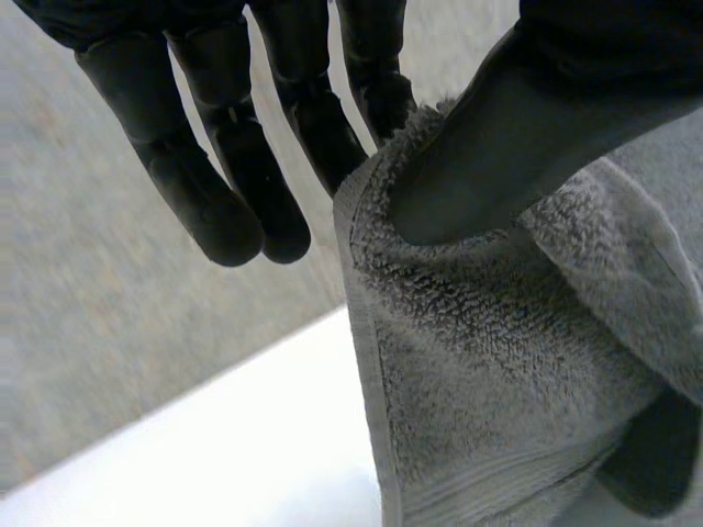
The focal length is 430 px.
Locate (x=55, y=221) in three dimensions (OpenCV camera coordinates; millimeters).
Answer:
(-377, -58, 543)

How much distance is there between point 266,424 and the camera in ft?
1.592

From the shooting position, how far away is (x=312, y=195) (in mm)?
678

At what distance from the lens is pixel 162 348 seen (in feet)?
2.025

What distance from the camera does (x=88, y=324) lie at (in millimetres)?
575

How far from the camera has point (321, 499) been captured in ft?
1.157

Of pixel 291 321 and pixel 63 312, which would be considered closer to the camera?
pixel 63 312

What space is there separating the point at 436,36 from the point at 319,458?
681 mm

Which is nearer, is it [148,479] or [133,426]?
[148,479]

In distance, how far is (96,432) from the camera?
59.6cm

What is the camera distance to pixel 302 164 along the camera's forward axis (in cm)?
66.5

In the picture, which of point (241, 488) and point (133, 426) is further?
point (133, 426)

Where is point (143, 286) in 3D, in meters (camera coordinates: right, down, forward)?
(-0.290, 0.026, 0.596)

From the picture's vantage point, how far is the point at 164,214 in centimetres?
59.4

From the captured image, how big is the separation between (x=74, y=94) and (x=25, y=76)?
0.163 feet

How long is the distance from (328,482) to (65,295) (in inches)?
16.92

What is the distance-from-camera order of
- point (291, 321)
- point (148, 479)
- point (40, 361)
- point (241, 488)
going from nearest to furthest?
point (241, 488) → point (148, 479) → point (40, 361) → point (291, 321)

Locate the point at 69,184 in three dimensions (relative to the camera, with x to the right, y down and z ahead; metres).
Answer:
(-0.359, -0.105, 0.543)

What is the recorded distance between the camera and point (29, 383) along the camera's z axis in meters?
0.556

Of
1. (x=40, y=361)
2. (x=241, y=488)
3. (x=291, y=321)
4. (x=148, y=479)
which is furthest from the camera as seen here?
(x=291, y=321)

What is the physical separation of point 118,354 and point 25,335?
11.0cm

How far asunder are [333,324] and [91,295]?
33.6 cm

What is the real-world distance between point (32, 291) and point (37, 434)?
19.3 centimetres
